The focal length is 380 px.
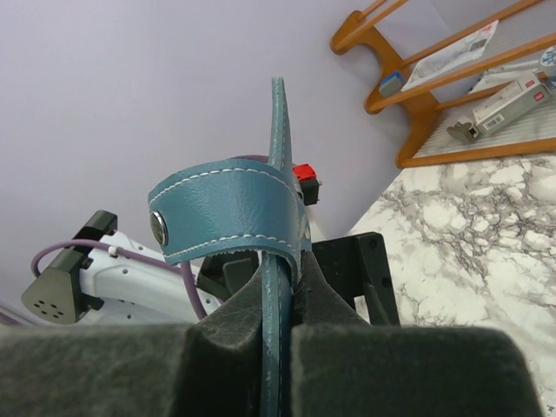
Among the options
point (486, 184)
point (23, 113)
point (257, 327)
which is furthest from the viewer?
point (23, 113)

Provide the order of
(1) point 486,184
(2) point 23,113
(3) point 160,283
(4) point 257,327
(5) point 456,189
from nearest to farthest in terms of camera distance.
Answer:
(4) point 257,327
(3) point 160,283
(1) point 486,184
(5) point 456,189
(2) point 23,113

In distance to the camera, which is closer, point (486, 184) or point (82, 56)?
point (486, 184)

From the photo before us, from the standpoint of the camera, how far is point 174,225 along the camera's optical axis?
9.5cm

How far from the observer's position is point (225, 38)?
717mm

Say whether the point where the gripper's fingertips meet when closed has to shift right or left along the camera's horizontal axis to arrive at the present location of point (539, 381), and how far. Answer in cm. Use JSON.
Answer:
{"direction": "right", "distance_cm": 25.0}

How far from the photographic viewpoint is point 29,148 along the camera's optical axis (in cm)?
68.2

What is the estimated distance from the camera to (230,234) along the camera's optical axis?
0.089 metres

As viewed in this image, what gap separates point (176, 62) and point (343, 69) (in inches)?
13.04

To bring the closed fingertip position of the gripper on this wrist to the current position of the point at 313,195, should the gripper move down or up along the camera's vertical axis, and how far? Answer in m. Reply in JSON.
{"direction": "up", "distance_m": 0.030}

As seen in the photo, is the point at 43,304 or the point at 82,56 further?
the point at 82,56

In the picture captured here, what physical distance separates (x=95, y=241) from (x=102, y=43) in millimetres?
418

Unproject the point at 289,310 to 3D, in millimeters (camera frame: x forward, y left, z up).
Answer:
(88, -3, -24)

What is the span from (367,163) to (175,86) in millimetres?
428

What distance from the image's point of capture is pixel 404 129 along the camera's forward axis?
84.1cm

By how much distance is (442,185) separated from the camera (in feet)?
2.182

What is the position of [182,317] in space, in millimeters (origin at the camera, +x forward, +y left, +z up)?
(424, 104, -121)

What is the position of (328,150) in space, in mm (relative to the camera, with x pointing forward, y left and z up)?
(813, -111, 125)

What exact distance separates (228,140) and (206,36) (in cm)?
19.4

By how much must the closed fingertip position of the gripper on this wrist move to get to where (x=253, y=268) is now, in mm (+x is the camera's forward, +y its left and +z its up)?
(133, 25, -25)

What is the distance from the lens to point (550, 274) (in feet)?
1.331

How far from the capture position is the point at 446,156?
0.692m

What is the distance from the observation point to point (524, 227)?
47.4 centimetres

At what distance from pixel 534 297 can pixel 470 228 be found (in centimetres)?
16.0

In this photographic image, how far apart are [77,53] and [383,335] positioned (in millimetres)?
777

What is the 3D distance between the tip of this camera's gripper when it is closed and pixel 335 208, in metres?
0.708

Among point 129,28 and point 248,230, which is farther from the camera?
point 129,28
